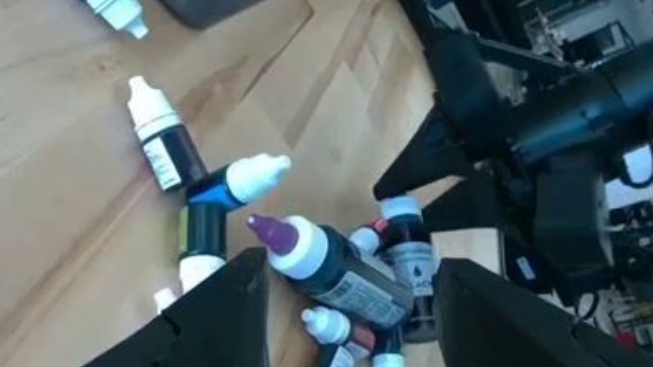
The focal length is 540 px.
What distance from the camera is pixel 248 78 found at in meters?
0.26

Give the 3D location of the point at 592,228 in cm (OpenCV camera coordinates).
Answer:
(11.3, 1.9, 23.1)

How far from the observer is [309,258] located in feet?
0.68

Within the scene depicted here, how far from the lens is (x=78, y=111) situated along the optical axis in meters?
0.16

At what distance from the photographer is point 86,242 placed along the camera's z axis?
150mm

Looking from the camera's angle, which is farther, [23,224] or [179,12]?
[179,12]

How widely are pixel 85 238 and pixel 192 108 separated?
3.06 inches

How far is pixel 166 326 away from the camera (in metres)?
0.07

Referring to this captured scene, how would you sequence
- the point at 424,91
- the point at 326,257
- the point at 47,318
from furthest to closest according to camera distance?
the point at 424,91
the point at 326,257
the point at 47,318

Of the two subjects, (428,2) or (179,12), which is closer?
(179,12)

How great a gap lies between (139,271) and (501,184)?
189 mm

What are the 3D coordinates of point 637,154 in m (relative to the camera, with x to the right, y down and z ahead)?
(0.154, -0.014, 0.270)

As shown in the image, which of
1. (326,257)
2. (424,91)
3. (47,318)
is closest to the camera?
(47,318)

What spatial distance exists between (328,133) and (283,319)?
13.2 cm

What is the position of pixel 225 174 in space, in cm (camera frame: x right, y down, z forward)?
(-3.5, -0.3, 18.2)

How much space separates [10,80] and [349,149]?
208 millimetres

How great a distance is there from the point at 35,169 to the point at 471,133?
0.697 ft

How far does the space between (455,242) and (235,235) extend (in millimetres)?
265

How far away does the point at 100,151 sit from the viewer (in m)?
0.16

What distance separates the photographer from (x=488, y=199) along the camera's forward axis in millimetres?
279

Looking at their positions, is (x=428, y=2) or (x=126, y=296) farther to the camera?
(x=428, y=2)

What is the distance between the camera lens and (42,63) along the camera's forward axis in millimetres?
157

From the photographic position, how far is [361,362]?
24.2 cm
